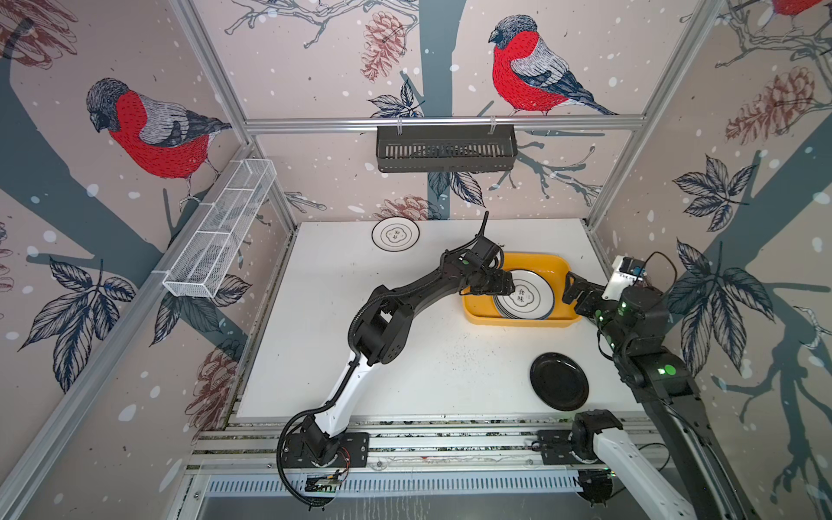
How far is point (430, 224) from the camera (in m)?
1.241
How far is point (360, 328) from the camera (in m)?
0.608
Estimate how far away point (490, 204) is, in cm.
121.6
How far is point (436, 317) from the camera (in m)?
0.968
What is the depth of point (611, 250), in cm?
114.9
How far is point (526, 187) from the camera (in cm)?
116.3
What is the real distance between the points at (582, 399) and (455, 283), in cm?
46.8
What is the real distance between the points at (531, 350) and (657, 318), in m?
0.465
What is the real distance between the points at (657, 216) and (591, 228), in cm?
35.8
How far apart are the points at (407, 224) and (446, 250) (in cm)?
47.4
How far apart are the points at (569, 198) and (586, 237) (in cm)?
16.4
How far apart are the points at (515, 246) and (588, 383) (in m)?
0.503
